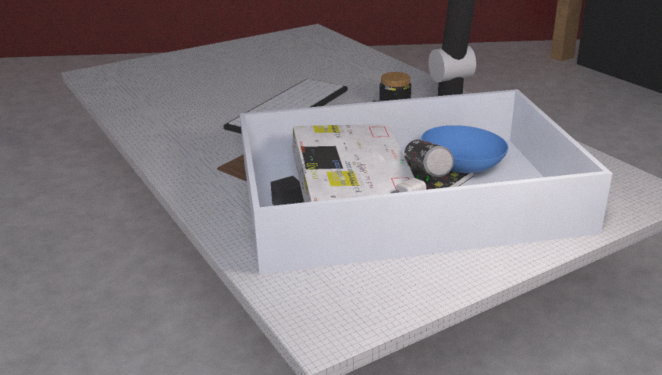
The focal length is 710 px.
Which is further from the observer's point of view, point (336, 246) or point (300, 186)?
point (300, 186)

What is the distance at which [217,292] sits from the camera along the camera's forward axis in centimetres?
221.0

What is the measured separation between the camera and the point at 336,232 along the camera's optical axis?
1.145 m

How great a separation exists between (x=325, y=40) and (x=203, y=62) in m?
0.411

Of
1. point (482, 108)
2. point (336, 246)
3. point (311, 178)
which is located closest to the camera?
point (336, 246)

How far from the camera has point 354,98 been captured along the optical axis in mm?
1831

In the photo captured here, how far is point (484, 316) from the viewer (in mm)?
2076

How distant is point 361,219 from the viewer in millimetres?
1142

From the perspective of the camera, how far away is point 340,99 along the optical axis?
5.984 feet

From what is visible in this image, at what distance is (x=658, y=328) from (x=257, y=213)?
4.706 feet

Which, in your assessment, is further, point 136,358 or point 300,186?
point 136,358

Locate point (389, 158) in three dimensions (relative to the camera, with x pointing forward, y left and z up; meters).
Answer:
(1.312, -0.110, 0.053)

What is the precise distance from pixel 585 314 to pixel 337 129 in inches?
43.81

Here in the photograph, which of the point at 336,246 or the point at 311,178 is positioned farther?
the point at 311,178

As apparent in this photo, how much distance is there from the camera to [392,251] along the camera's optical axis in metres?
1.182

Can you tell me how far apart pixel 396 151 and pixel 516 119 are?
343 mm

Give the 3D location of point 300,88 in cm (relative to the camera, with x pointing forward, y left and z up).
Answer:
(185.3, 7.9, 25.9)

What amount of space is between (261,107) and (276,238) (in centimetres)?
68.2

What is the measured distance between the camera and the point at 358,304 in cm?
108.4

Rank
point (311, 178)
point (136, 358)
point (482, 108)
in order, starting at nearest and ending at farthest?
1. point (311, 178)
2. point (482, 108)
3. point (136, 358)

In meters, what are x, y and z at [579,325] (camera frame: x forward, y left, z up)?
(2.032, -0.716, -0.397)

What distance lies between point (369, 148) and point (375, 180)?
111 mm

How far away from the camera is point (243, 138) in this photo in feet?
4.391
